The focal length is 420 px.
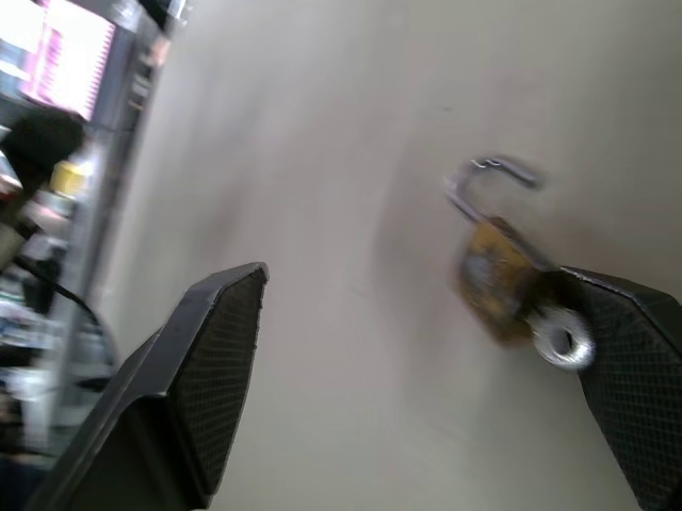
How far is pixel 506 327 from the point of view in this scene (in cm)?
8.6

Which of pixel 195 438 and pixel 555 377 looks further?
pixel 555 377

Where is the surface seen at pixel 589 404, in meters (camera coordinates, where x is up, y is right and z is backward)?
(-0.028, 0.049, -0.080)

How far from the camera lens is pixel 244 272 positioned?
9.1 centimetres

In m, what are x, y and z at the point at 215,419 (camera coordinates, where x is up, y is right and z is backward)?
(-0.027, -0.020, -0.069)

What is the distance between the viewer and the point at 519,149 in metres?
0.100

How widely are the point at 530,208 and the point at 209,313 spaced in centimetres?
7.5

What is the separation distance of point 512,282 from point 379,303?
0.153 feet

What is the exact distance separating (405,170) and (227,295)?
0.075 m

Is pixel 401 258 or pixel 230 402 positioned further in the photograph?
pixel 401 258

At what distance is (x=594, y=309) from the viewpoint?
7.7cm

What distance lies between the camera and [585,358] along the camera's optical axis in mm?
77

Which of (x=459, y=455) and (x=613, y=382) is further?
(x=459, y=455)

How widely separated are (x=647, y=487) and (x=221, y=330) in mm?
73

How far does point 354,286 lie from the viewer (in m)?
0.136

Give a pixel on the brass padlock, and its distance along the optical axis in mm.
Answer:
(496, 279), 89 mm

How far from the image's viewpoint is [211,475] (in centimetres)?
6.7

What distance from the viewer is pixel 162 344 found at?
0.210 feet
